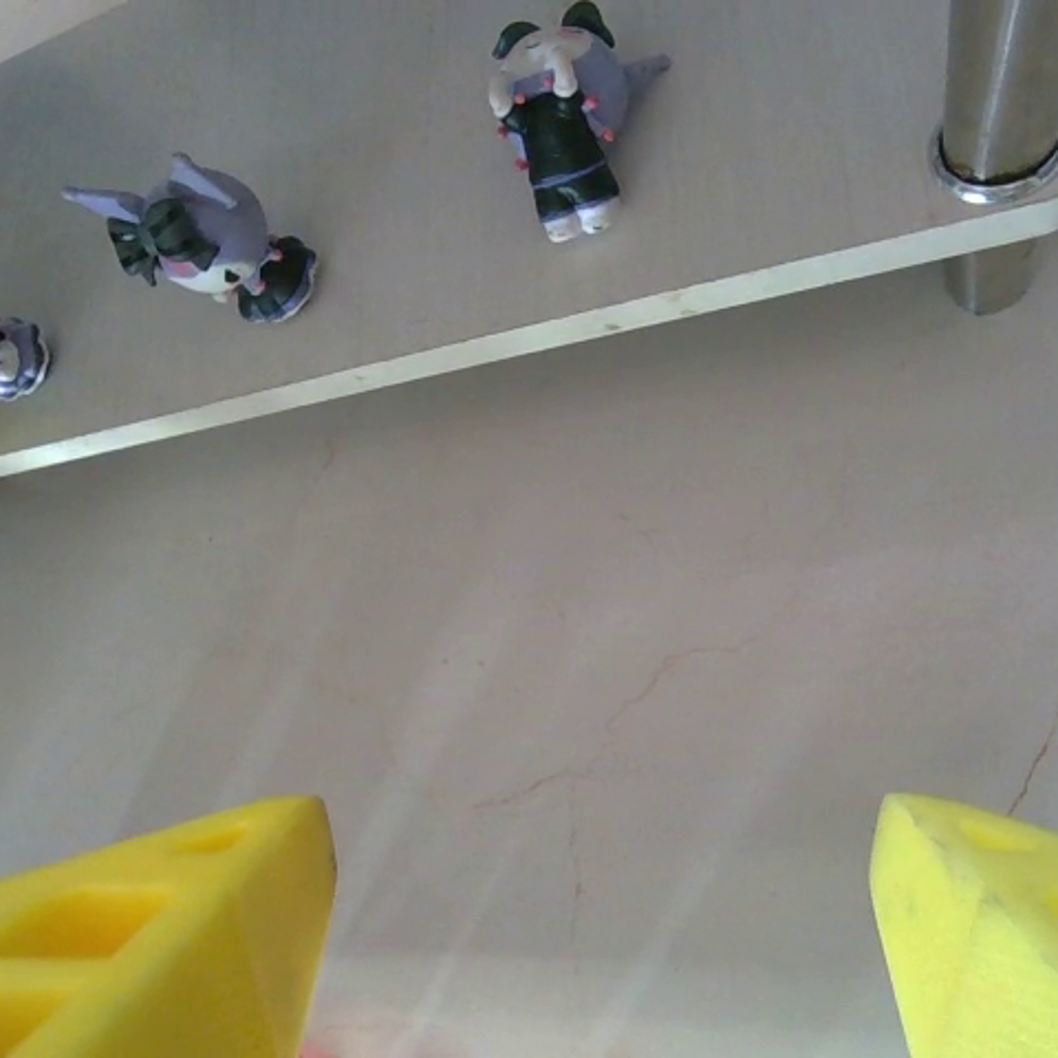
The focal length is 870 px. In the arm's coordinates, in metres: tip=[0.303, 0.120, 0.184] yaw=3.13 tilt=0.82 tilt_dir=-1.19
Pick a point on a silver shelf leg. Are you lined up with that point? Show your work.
Silver shelf leg: at (1003, 111)
Spot straight below the gripper: (822, 800)
Gap right in the picture ≈ 0.059 m
Gap up in the picture ≈ 0.144 m
Picture right, in the arm's axes = (cos(yaw), sin(yaw)) = (cos(3.13), sin(3.13)) = (-1.000, 0.012)
Picture up, in the arm's axes = (-sin(yaw), cos(yaw)) = (-0.012, -1.000)
Move = gap right × picture right + gap up × picture up = 0.059 × (-1.000, 0.012) + 0.144 × (-0.012, -1.000) = (-0.061, -0.143) m
Target = tip + move = (0.303, 0.120) + (-0.061, -0.143) = (0.242, -0.023) m
Length of the move = √((-0.061)² + (-0.143)²) = 0.155 m
Lined up (within 0.02 m)? 0.155 ≥ 0.02, so no
